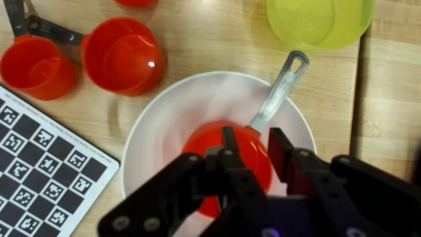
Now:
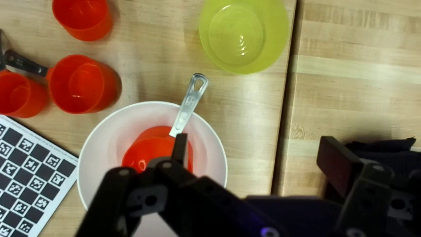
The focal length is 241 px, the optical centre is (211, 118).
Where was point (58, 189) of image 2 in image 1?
[81, 199]
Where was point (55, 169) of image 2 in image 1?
[79, 171]
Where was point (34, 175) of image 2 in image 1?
[51, 178]
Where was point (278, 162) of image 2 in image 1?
hidden
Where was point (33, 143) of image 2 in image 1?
[53, 136]
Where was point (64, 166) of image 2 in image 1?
[91, 167]
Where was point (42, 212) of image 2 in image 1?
[57, 230]
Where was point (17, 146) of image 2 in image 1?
[31, 140]
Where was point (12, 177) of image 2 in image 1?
[20, 182]
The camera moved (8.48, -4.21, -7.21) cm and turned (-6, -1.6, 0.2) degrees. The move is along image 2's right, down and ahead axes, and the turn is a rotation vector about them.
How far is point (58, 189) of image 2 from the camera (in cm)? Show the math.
In image 1: (81, 199)
Lens distortion: small
Without the rotation = (81, 199) rotated by (6, 1.6, -0.2) degrees = (93, 171)
Disparity in x = 93 − 58 = 35 px
Pixels from centre = 93 − 211 = -118 px
Depth = (focal length × move right − pixels from centre × move ahead) / disparity = (241 × 8.48 − (-118) × (-7.21)) / 35 = (2043.68 − 850.78) / 35 = 1192.9 / 35 = 34.1 cm
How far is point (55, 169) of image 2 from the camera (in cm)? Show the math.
In image 1: (79, 171)
Lens distortion: small
Without the rotation = (79, 171) rotated by (6, 1.6, -0.2) degrees = (90, 145)
Disparity in x = 90 − 55 = 35 px
Pixels from centre = 90 − 211 = -121 px
Depth = (focal length × move right − pixels from centre × move ahead) / disparity = (241 × 8.48 − (-121) × (-7.21)) / 35 = (2043.68 − 872.41) / 35 = 1171.27 / 35 = 33.5 cm
